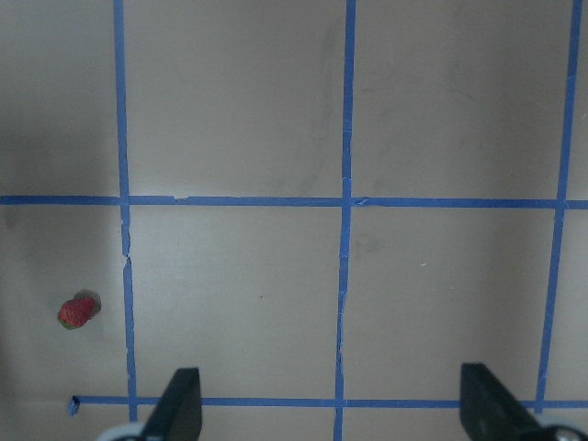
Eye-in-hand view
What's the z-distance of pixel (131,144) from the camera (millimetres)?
Looking through the camera, pixel (131,144) is about 463 mm away.
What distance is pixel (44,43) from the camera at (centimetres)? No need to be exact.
The depth of pixel (44,43) is 45 cm.
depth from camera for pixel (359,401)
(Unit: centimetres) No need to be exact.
Looking through the camera, pixel (359,401) is about 50 cm away.
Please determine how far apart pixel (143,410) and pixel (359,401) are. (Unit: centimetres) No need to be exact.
The Euclidean distance from pixel (143,410) to pixel (359,401) measures 25 cm.
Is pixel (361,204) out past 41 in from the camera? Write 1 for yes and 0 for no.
0
